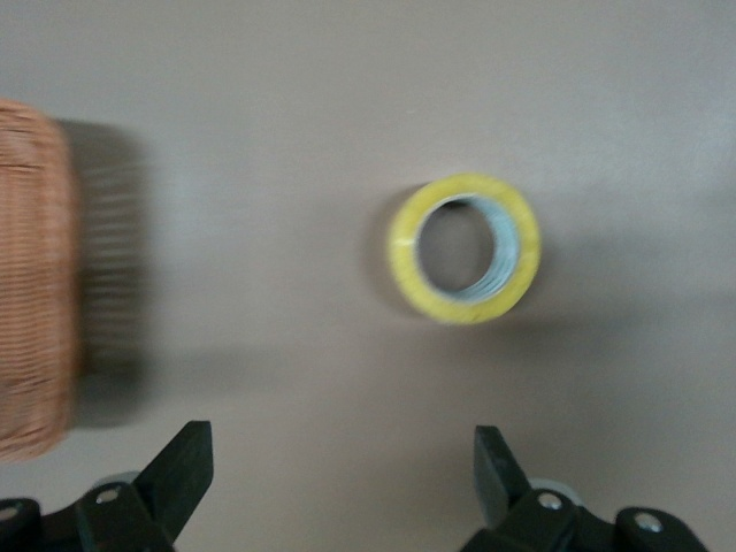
**Lateral shift needed to align the end effector with the tape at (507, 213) in mm? Number only. Positive means right.**
+115

**Could you tell me the side and height adjustment to line the gripper up with the brown basket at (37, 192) in mm? Number only. Use signs: + is right and up.**
(-247, +114)

**Is the tape still farther away than 410 millimetres along the line the tool tip is pointing?**
No

**Estimate the distance from the camera to the brown basket. Give it in mm. Number only.**
340

